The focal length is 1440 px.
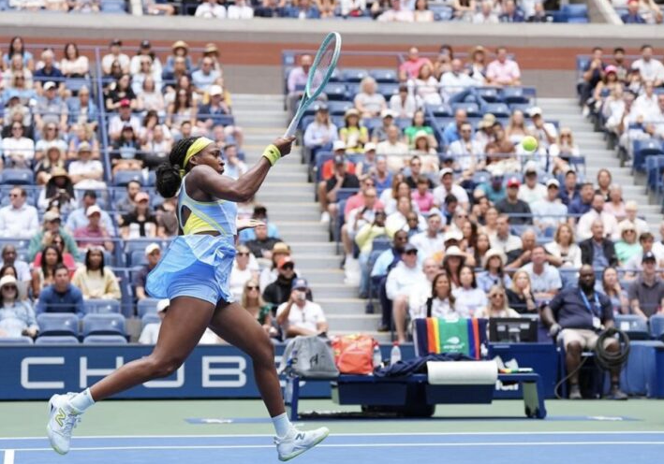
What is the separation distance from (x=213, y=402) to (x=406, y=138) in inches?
276

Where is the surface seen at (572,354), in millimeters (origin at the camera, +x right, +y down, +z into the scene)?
(2467, 1253, 14740)

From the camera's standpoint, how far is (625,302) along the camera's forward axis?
1648 cm

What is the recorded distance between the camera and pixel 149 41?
23445mm

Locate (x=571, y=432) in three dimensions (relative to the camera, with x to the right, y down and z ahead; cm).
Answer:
(178, 149, 1066)

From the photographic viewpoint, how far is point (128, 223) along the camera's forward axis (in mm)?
16979

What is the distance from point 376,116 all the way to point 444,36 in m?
5.03

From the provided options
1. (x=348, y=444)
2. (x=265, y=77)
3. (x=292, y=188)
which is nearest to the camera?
(x=348, y=444)

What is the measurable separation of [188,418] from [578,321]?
4.79 m

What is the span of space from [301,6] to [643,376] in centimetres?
1225

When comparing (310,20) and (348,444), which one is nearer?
(348,444)

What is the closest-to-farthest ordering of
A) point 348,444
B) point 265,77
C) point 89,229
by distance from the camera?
1. point 348,444
2. point 89,229
3. point 265,77

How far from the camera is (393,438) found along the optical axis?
10.2 metres

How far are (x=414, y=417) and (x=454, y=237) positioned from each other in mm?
4177

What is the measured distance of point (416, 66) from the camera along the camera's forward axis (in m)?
22.8

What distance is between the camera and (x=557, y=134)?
21539mm

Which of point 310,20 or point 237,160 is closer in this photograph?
point 237,160

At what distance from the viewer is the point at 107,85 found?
21.0m

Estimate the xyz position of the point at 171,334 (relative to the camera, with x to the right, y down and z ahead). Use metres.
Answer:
(-0.81, 0.52, 7.24)

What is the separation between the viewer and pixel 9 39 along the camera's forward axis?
23.6 meters

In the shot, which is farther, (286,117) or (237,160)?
(286,117)

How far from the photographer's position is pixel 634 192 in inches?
828

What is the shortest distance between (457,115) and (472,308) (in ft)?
19.5
